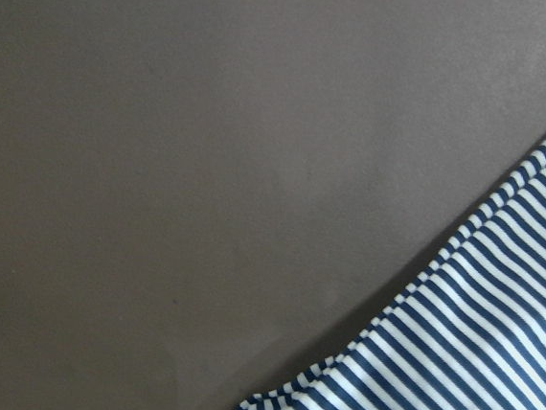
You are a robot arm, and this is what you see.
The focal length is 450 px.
**How far is the spot at pixel x=207, y=20 from me, looking through this camera (metres)?**
0.163

**Using depth, how far is the spot at pixel x=248, y=77 from the spot at pixel x=207, y=20 (metres)?**
0.025

**distance camera the spot at pixel x=3, y=56
Use metres.**
0.156

**Compute the depth of the spot at pixel x=338, y=202 in camera coordinates. Use metres.**
0.170

**Not the pixel distance, the real one: how far is the spot at pixel x=139, y=267 from the spot at pixel x=36, y=81 (metres)?**
0.076

**Kindly provide the distance between the spot at pixel x=338, y=202 and the spot at pixel x=302, y=196. Use metres.**
0.014

